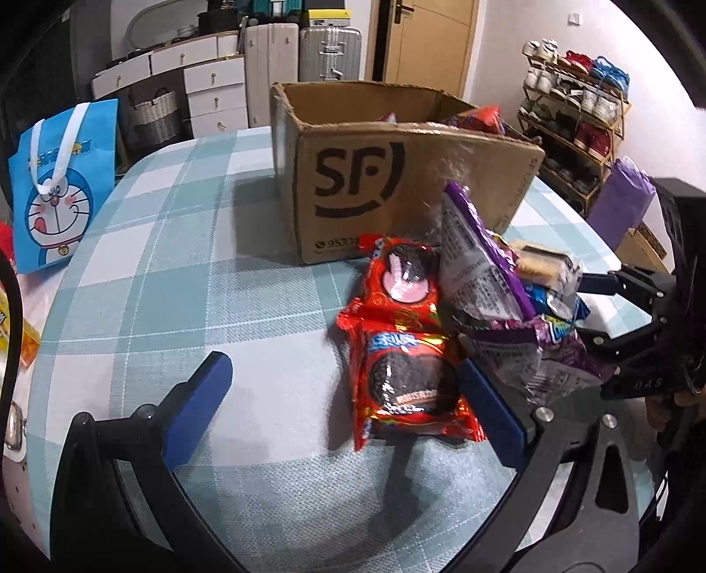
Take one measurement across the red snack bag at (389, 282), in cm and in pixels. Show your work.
Physical size ≈ 5.6 cm
Endpoints: (363, 282), (436, 284)
Apparent size = √((436 - 363)² + (284 - 282)²) = 73 px
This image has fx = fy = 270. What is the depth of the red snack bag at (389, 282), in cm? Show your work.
Distance from the camera = focal length · physical size / apparent size = 270 · 5.6 / 73 = 20.7 cm
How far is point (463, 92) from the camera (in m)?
2.605
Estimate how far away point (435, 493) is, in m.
0.126
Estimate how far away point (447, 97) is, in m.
0.316
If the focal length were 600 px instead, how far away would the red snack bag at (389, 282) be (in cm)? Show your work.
Distance from the camera = focal length · physical size / apparent size = 600 · 5.6 / 73 = 46.0 cm
